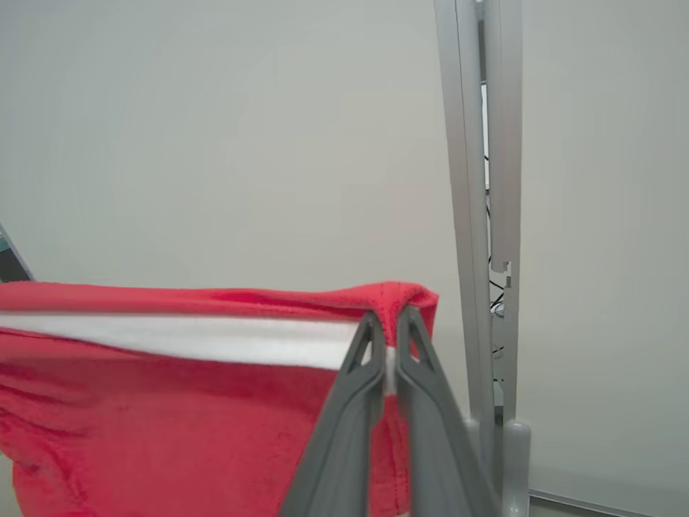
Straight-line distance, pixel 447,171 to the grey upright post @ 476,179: 3.4 centimetres.
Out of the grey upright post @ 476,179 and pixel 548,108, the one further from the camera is the grey upright post @ 476,179.
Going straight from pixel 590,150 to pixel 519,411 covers 35.5 centimetres.
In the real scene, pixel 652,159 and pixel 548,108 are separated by 10.6 centimetres, point to point.
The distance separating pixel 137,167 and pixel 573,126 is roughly 58.5 centimetres.
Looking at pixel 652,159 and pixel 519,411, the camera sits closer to pixel 652,159.
